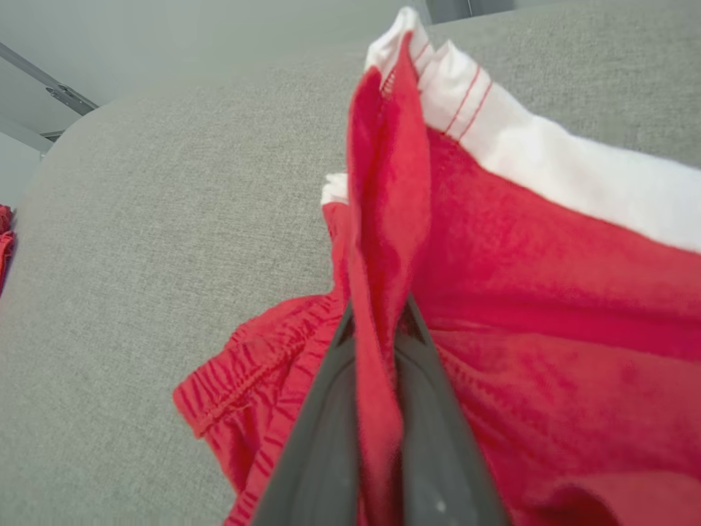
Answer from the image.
So how far away from us is pixel (74, 492) in this picture in cm? A rough figure will do. Answer in a sentence. Pixel (74, 492) sits about 20 centimetres away.
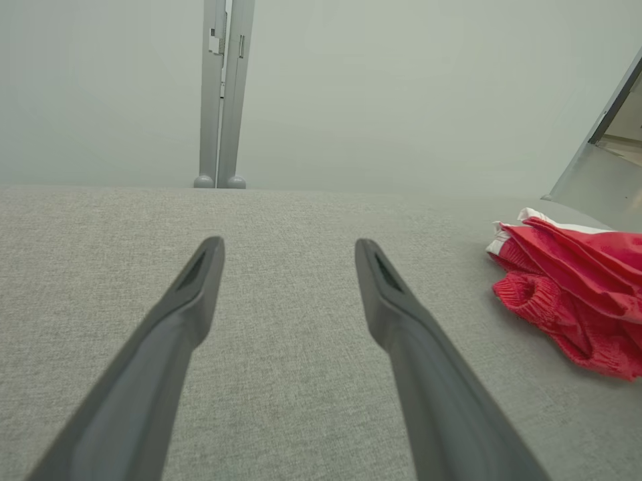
So how far away from us is the grey post at (233, 96) in this picture in cm? A rough figure will do. Answer in a sentence. The grey post at (233, 96) sits about 57 centimetres away.
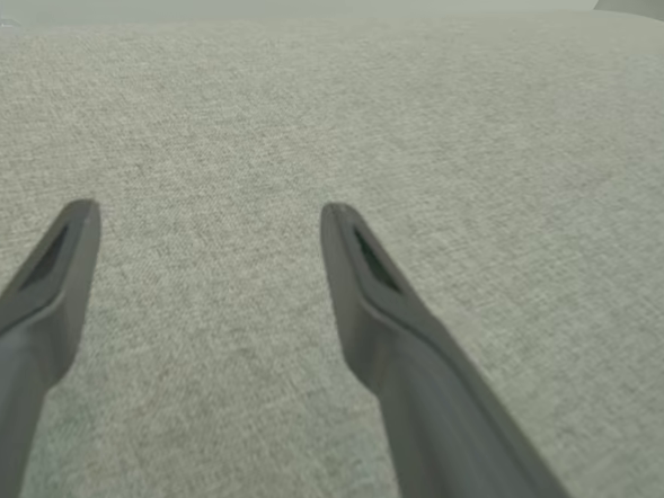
So how far away from us is pixel (359, 190) in this picture in cm? A rough figure will do. Answer in a sentence. Pixel (359, 190) sits about 18 centimetres away.
